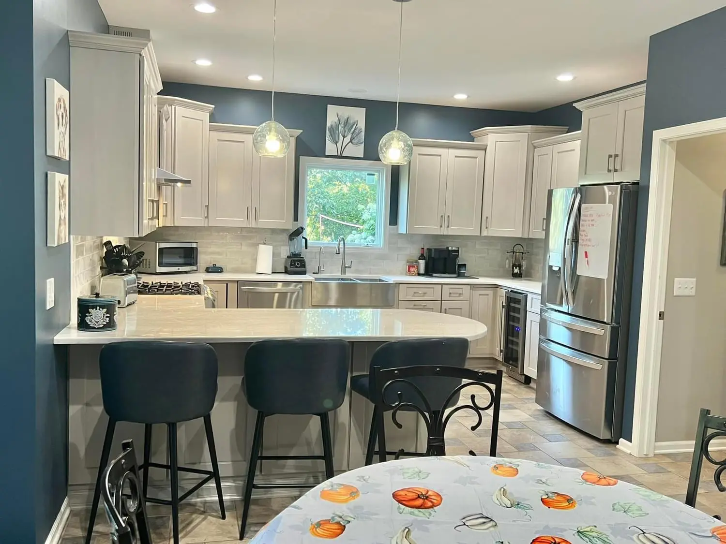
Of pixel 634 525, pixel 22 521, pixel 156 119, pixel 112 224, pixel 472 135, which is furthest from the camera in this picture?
pixel 472 135

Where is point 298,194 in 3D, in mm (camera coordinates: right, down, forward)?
(-667, -805, 6328)

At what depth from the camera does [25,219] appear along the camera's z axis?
233cm

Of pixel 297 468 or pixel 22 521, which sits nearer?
pixel 22 521

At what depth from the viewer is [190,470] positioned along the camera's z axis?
2910mm

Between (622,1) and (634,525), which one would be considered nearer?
(634,525)

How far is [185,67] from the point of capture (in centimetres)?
529

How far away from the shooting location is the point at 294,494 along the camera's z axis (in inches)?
127

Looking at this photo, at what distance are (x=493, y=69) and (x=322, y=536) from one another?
4390 mm

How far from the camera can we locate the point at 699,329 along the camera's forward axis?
13.3 feet

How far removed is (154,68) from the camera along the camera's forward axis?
144 inches

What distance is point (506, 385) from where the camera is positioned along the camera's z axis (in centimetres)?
581

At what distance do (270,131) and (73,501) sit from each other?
2.22 m

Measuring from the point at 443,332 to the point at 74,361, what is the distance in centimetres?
184

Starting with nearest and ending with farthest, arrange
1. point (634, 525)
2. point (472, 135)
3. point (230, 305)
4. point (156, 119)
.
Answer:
point (634, 525) → point (156, 119) → point (230, 305) → point (472, 135)

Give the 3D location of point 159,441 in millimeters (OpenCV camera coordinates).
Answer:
(-1029, 858, 3084)

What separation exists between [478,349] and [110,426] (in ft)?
13.8

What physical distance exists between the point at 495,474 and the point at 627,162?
10.3ft

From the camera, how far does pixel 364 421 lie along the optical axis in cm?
329

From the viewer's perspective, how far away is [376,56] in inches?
184

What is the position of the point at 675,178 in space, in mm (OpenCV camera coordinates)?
(1993, -596, 3883)

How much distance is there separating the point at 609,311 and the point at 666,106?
1356mm
